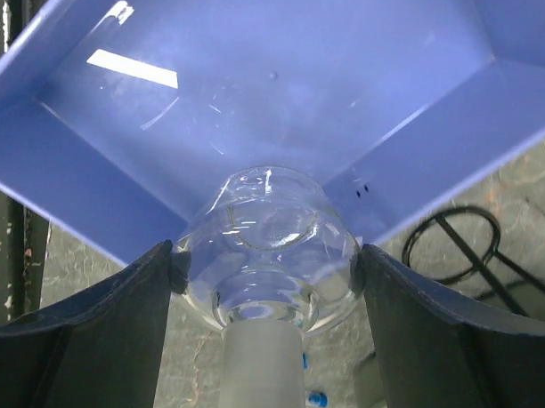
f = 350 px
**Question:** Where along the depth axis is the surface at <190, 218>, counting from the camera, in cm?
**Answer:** 24.1 cm

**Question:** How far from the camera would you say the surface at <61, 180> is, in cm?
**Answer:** 17.2 cm

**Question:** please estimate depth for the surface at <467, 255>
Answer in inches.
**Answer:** 11.5 in

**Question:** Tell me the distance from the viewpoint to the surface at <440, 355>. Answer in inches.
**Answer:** 3.0 in

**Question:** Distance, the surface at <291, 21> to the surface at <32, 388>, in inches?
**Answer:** 7.4 in

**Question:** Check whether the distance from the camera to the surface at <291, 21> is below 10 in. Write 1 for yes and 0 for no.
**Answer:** 1

